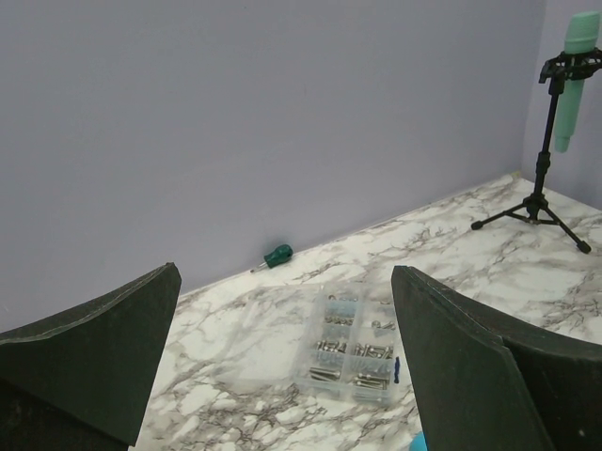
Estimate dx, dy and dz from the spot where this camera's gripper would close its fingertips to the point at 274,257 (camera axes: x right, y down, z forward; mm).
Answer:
(-54, 39, 612)

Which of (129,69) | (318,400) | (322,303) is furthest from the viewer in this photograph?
(322,303)

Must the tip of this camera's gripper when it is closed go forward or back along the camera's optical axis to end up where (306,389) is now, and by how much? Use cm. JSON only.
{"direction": "forward", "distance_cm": 37.2}

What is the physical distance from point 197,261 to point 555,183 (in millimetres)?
836

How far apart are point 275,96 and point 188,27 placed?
17.0 cm

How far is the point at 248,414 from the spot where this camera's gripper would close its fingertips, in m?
0.432

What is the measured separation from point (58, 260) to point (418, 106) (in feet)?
2.424

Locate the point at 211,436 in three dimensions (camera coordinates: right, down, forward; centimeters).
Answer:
(-12.3, 27.5, 48.7)

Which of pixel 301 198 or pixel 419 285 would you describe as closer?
pixel 419 285

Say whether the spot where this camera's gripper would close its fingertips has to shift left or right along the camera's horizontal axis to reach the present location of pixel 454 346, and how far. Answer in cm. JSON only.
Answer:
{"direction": "right", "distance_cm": 4.4}

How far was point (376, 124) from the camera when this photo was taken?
0.736m

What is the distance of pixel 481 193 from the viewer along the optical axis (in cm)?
87.3

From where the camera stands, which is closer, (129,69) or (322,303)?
(129,69)

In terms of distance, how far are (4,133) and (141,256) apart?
28.1 cm

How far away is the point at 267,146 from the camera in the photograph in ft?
2.223

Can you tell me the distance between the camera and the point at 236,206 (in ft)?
2.330

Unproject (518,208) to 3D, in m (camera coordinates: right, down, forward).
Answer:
(0.426, -0.043, 0.723)

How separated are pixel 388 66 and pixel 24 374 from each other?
0.737 meters

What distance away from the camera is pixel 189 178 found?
2.148 ft

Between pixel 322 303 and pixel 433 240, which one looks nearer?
pixel 322 303

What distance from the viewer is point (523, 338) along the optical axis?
74 mm

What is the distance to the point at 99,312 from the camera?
0.314 feet

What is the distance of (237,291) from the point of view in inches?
28.62

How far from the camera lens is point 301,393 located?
518 mm

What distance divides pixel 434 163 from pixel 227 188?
1.534 ft

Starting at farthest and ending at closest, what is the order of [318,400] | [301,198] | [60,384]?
[301,198] > [318,400] > [60,384]

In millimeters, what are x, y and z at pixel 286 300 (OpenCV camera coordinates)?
(-32, 130, 681)
